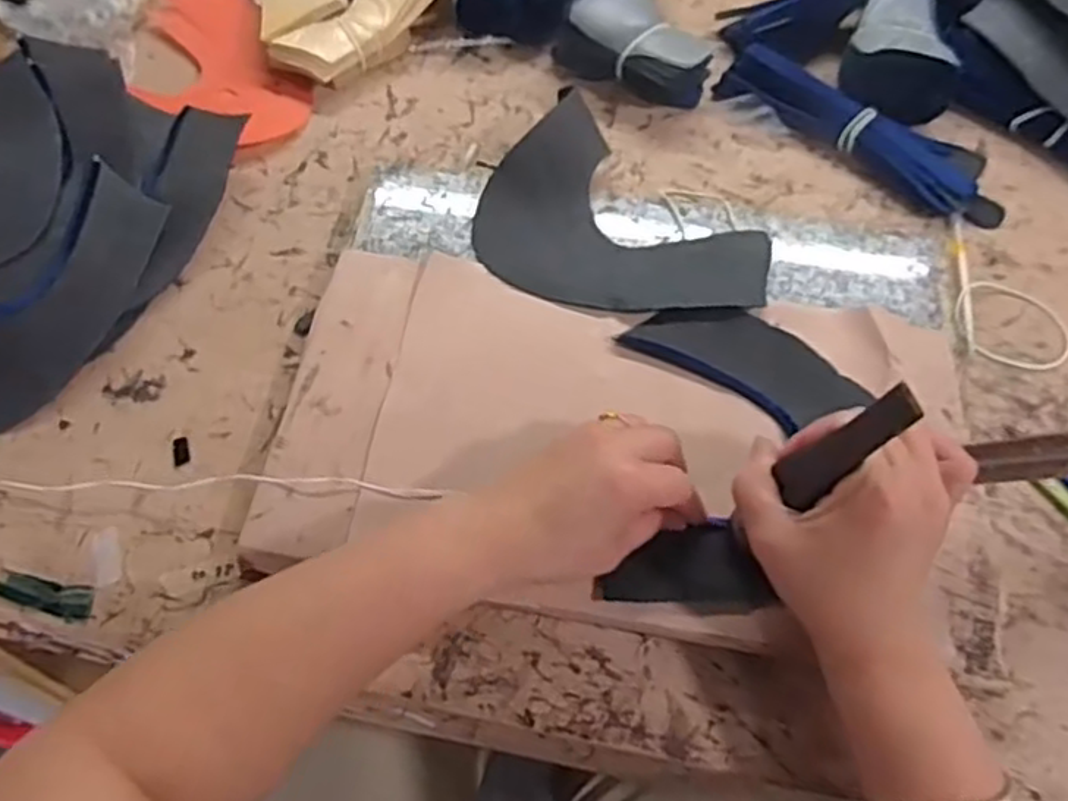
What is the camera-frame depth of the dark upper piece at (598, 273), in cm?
56.8
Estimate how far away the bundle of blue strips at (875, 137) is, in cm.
64.5
